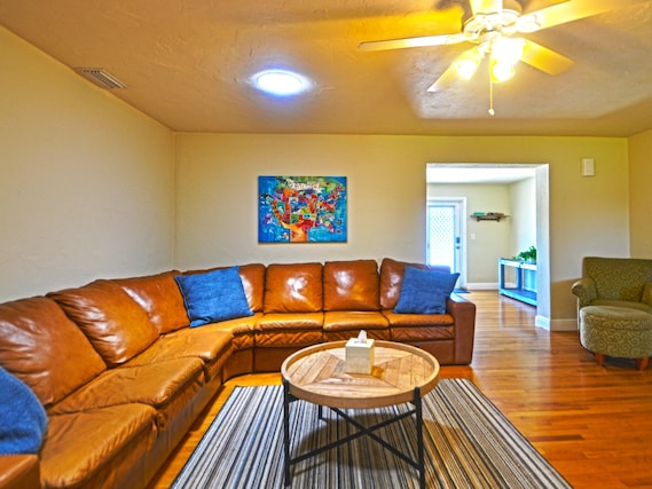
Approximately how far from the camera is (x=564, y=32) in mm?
1817

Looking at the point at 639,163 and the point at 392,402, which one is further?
the point at 639,163

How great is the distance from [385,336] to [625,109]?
310cm

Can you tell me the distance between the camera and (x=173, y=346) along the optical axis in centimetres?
215

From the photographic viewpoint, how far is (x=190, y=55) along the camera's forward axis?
6.60ft

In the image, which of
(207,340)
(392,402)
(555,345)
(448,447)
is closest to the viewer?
(392,402)

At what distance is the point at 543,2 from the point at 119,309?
3000 millimetres

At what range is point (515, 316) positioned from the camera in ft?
15.1

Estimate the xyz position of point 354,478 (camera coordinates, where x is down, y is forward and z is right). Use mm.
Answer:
(1145, 1539, 138)

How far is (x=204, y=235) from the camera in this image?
366 cm

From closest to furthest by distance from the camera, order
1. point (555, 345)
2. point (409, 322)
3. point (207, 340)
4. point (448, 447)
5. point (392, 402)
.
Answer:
point (392, 402) → point (448, 447) → point (207, 340) → point (409, 322) → point (555, 345)

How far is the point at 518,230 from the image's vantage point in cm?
658

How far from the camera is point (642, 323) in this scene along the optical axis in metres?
2.72

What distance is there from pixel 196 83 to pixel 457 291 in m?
6.04

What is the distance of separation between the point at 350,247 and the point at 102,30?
2.83 metres

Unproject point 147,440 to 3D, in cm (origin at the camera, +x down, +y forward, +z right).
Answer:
(87, 138, -80)

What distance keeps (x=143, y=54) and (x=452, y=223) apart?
6438mm

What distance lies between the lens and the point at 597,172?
3.93 meters

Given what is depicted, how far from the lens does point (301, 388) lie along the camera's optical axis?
4.98 feet

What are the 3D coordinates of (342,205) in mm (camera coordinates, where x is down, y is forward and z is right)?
(-458, 3717, 185)

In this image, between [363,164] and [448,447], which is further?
[363,164]

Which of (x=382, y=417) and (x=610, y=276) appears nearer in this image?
(x=382, y=417)

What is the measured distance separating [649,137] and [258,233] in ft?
15.1
